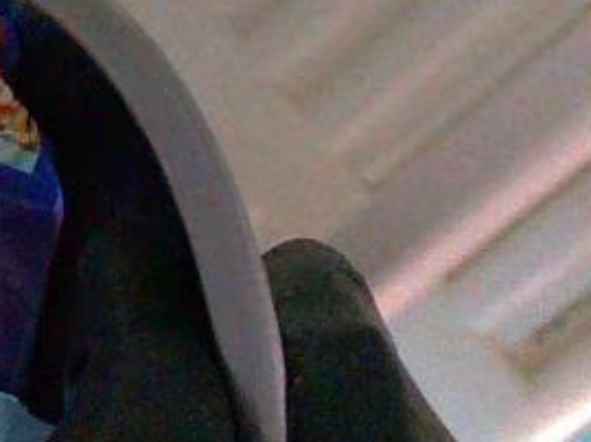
How far does the camera sit from pixel (217, 215)?
75 millimeters
Would you say pixel (342, 5) lies more than 500 millimeters from where the camera is? Write 1 for yes and 0 for no.
0
Compute the depth of pixel (16, 103) in camera coordinates.
106 millimeters
